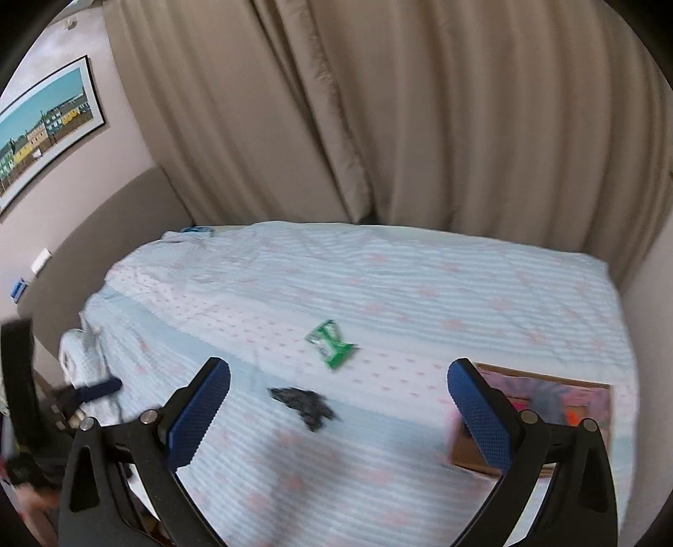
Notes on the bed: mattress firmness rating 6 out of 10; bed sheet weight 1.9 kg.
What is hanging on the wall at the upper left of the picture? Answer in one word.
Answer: Picture
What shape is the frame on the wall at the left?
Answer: Rectangular
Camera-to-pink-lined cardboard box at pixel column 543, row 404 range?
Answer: Roughly 28.7 centimeters.
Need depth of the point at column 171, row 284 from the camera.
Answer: Roughly 82.3 centimeters.
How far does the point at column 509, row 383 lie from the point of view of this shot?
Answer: Roughly 34.8 centimeters.
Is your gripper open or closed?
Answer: It is open
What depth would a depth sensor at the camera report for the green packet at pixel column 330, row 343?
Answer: Roughly 53.1 centimeters.
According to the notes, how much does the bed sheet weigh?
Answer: The bed sheet weighs 1.9 kg.
